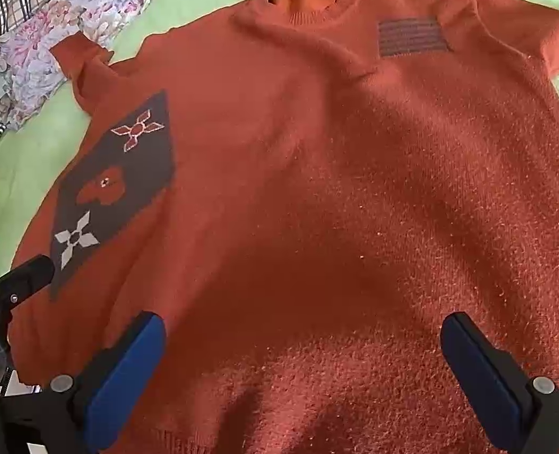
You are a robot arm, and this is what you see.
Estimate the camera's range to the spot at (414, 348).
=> ~108 millimetres
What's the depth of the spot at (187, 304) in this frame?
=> ~169 millimetres
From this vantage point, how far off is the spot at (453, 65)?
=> ~212 millimetres
